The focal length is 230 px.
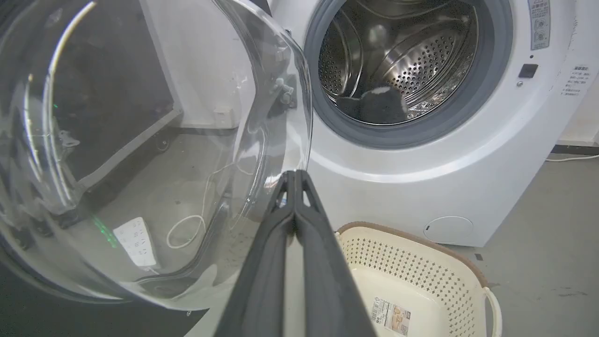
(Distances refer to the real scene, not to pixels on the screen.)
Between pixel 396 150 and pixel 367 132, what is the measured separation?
0.243 ft

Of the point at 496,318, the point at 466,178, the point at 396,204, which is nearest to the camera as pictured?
the point at 496,318

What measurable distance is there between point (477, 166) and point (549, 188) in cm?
63.3

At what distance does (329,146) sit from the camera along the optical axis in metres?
0.52

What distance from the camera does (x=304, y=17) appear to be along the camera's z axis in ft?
1.25

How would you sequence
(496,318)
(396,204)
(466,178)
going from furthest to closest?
(396,204), (466,178), (496,318)

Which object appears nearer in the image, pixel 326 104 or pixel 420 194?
pixel 326 104

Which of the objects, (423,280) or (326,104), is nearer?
(326,104)

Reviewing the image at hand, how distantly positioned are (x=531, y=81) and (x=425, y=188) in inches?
10.61

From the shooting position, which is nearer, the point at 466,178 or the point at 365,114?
the point at 466,178

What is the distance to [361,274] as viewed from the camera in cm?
58.9

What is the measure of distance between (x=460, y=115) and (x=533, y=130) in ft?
0.41

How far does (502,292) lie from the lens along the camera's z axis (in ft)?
1.73

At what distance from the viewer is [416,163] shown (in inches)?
19.70

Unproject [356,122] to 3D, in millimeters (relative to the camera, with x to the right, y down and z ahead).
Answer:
(133, -90, 509)

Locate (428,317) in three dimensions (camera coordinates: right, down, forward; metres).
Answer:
(0.297, 0.347, 0.500)

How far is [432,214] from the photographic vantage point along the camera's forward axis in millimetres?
557

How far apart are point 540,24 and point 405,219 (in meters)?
0.46

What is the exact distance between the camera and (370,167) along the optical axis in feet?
1.74

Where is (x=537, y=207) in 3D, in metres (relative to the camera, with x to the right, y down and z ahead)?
(0.800, 0.145, 0.717)

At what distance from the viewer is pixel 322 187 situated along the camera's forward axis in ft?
1.89

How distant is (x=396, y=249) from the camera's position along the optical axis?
21.11 inches

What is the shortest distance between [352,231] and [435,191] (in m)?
0.21
